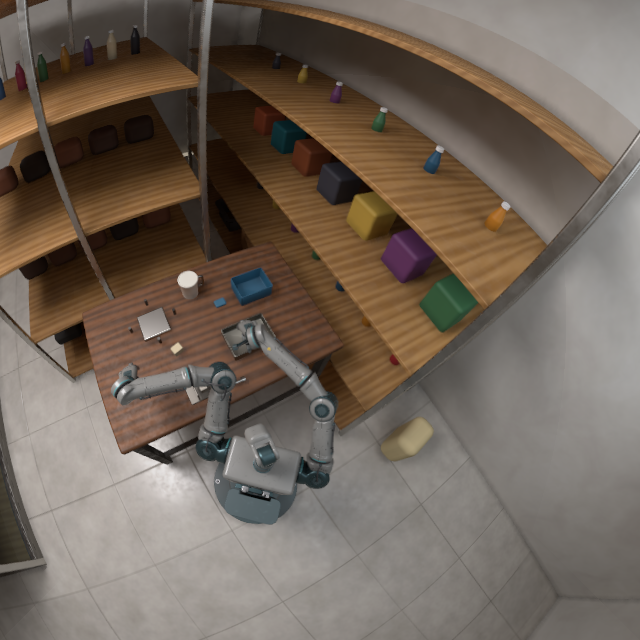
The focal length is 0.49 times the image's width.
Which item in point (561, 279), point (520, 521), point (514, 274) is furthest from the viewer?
point (520, 521)

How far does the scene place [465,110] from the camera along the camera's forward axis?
1.13 meters

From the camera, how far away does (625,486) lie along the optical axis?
3.349ft

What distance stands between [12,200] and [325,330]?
209.1cm

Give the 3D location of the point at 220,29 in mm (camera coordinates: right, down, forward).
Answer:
(-1123, -3278, 2328)

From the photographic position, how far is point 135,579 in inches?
49.94

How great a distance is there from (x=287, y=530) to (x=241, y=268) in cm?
166.3

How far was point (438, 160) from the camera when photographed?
1.08 metres

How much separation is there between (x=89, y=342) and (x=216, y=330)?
68.4 centimetres

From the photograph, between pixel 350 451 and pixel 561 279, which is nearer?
pixel 561 279

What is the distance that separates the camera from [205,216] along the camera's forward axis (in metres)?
1.51

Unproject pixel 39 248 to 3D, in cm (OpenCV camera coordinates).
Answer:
(-132.1, -33.7, 103.1)

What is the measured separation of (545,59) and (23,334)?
112.79 inches

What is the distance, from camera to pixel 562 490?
145.8 centimetres

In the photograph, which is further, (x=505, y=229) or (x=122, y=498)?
(x=122, y=498)

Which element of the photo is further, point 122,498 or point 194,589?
point 122,498

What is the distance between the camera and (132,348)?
132.4 centimetres

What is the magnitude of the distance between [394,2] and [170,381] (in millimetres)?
2108

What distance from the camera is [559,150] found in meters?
0.87

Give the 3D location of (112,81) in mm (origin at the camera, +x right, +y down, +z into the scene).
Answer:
(-914, -1050, 878)

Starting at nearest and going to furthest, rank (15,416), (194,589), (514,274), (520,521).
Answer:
(514,274) → (194,589) → (15,416) → (520,521)

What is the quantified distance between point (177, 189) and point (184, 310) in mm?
624

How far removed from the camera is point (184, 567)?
55.69 inches
